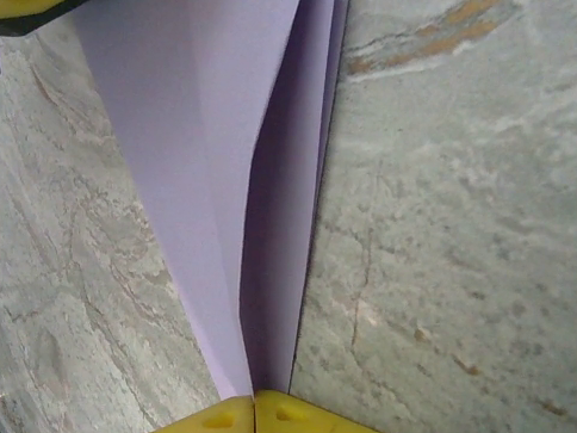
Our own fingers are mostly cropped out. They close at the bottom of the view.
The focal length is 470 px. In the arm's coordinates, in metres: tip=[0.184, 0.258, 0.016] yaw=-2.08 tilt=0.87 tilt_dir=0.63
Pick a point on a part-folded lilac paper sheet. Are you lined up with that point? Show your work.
Part-folded lilac paper sheet: at (213, 50)
Going straight down, the gripper lands at: (270, 410)
Error right in the image ≈ -0.010 m
Error up in the image ≈ 0.073 m
Image right, in the arm's axes = (cos(yaw), sin(yaw)) = (cos(-2.08), sin(-2.08)) = (-0.487, -0.873)
Image up, in the arm's axes = (-sin(yaw), cos(yaw)) = (0.873, -0.487)
Move = error right × image right + error up × image up = -0.010 × (-0.487, -0.873) + 0.073 × (0.873, -0.487) = (0.069, -0.027) m
New position = tip + move = (0.184, 0.258) + (0.069, -0.027) = (0.253, 0.231) m
Distance to move = √(0.069² + (-0.027)²) = 0.074 m
Lined up (within 0.02 m)? 0.074 ≥ 0.02, so no
